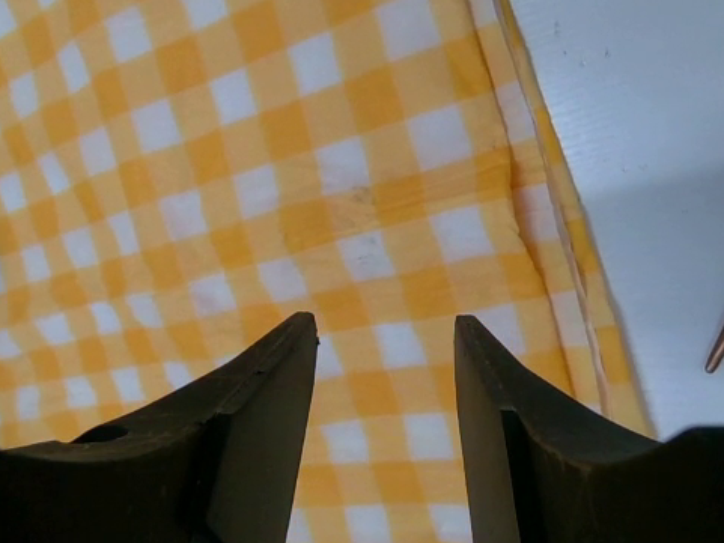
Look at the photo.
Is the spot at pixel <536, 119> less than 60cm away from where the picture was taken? Yep.
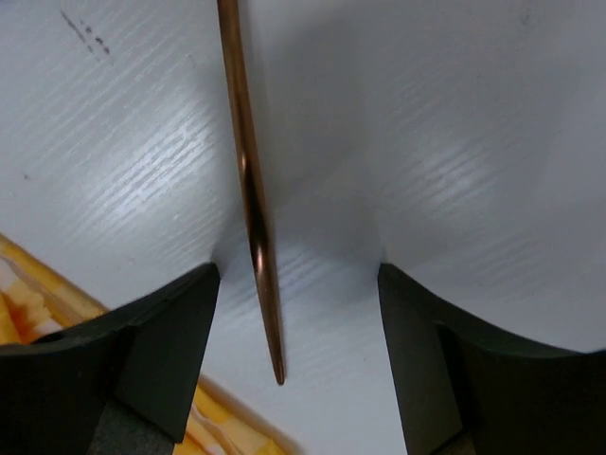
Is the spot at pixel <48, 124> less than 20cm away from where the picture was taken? Yep.
